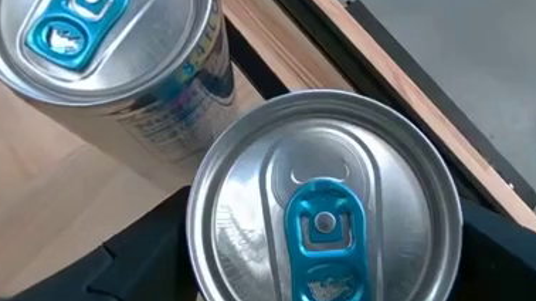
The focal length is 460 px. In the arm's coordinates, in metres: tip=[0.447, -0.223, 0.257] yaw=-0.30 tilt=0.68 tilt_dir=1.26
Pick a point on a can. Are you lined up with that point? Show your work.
Can: pixel (319, 230)
Where the gripper would land if lowered vertically: (326, 203)
Offset right in the image ≈ -0.004 m
Offset up in the image ≈ -0.008 m
Image right, in the arm's axes = (cos(yaw), sin(yaw)) = (cos(-0.30), sin(-0.30)) = (0.955, -0.296)
Image up, in the arm's axes = (-sin(yaw), cos(yaw)) = (0.296, 0.955)
Move = offset right × image right + offset up × image up = -0.004 × (0.955, -0.296) + (-0.008) × (0.296, 0.955) = (-0.006, -0.006) m
Target = tip + move = (0.447, -0.223) + (-0.006, -0.006) = (0.441, -0.229) m
Distance to move = √((-0.006)² + (-0.006)²) = 0.008 m
Lined up (within 0.02 m)? 0.008 < 0.02, so yes
